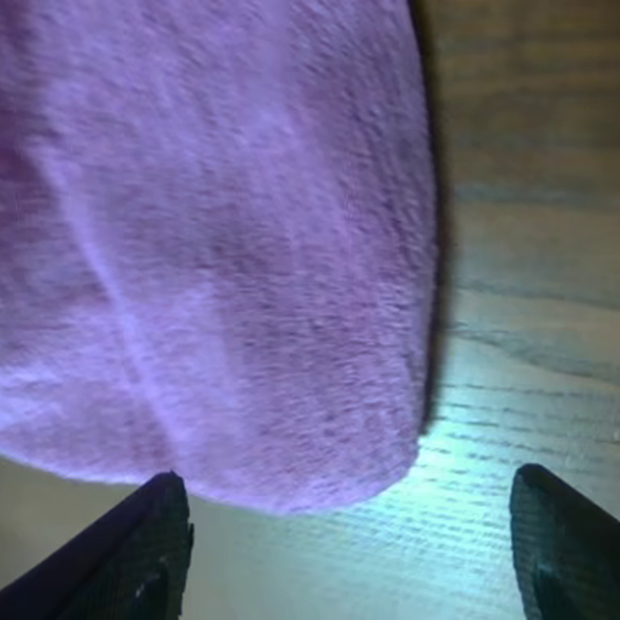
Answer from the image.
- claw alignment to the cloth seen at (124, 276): Left: 0.074 metres / up: 0.002 metres
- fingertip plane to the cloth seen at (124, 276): 0.105 metres
